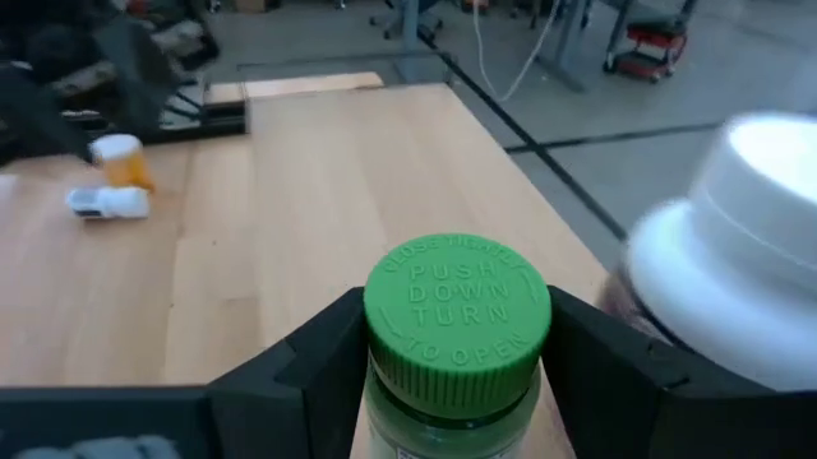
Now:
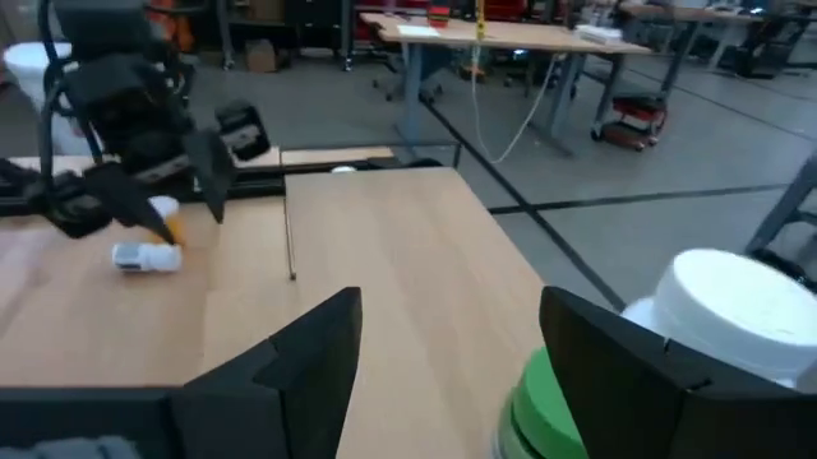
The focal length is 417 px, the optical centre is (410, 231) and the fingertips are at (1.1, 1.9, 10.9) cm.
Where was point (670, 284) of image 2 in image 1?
[723, 165]
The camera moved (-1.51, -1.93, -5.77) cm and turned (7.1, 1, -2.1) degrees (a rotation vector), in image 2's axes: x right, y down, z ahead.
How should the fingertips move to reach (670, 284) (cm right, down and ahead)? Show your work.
Match in image 1: (723, 165)
Lens distortion: small
Corrected for the turn = (723, 165) rotated by (-7.1, -1, 2.1) degrees = (710, 229)
Disparity in y = 229 - 284 = -55 px
Pixels from centre = 229 - 231 = -2 px
Depth = (focal length * move down - pixels from centre * move ahead) / disparity = (417 * (-1.93) - (-2) * (-5.77)) / (-55) = (-804.81 - 11.54) / (-55) = -816.35 / (-55) = 14.8 cm
Right of the camera = (x - centre x) * depth / focal length = (670 - 410) * 14.8 / 417 = 9.2 cm
Down from the camera = (y - centre y) * depth / focal length = (284 - 231) * 14.8 / 417 = 1.9 cm
Offset = (right, down, depth) - fingertips = (9.2, 1.9, 14.8) - (1.1, 1.9, 10.9) = (8.1, 0.0, 3.9) cm
Would the fingertips close on that exact spot? no
